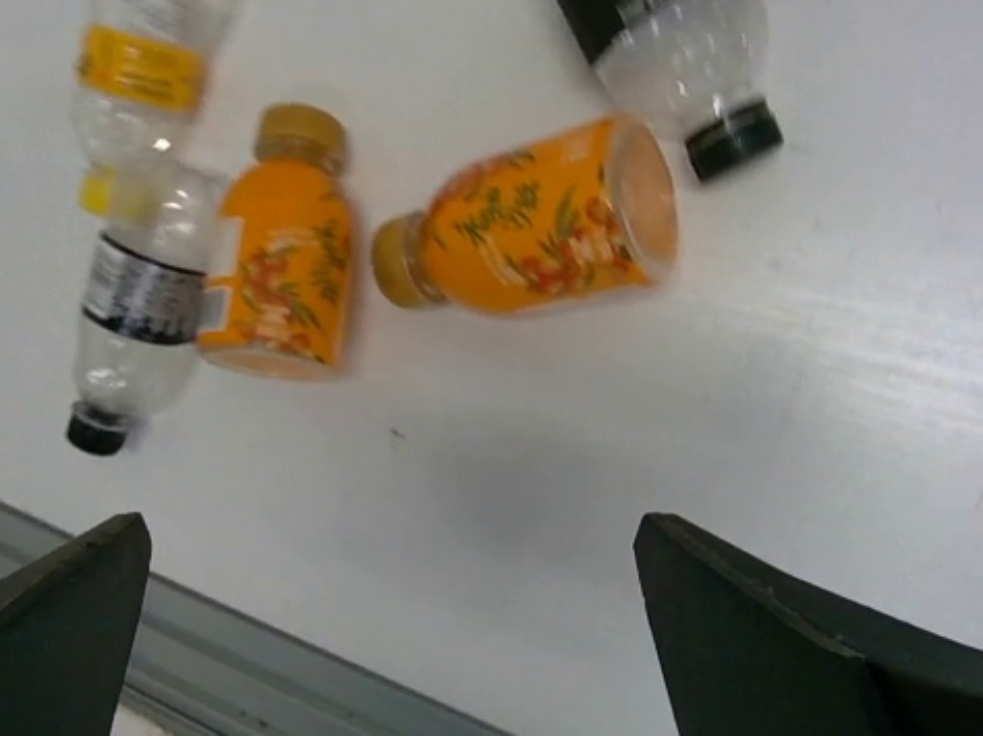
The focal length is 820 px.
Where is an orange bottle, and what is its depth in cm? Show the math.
Pixel: (281, 264)
Edge pixels: (221, 231), (350, 250)
Span in pixels = √((350 − 221)² + (250 − 231)²) = 130 px
Actual span ≈ 5.5 cm
Depth = focal length × actual span ÷ span in pixels = 820 × 5.5 ÷ 130 = 34.7 cm
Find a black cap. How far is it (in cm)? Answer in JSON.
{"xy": [747, 133], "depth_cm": 28.6}
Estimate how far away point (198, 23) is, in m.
0.39
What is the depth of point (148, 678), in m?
0.46
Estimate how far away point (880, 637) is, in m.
0.09
